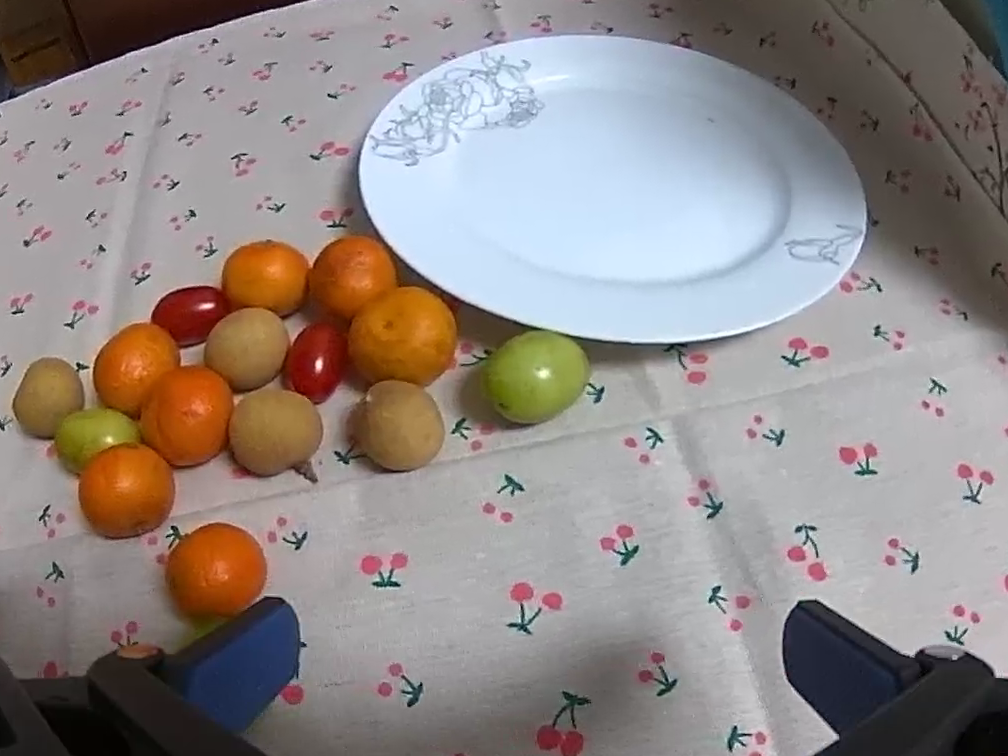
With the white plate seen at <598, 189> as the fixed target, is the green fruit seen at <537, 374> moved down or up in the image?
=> Up.
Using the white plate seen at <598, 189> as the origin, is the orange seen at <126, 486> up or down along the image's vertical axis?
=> Down.
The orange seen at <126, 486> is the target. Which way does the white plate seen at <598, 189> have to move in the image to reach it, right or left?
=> Left.
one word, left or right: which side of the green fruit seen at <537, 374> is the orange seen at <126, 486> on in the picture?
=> Left.
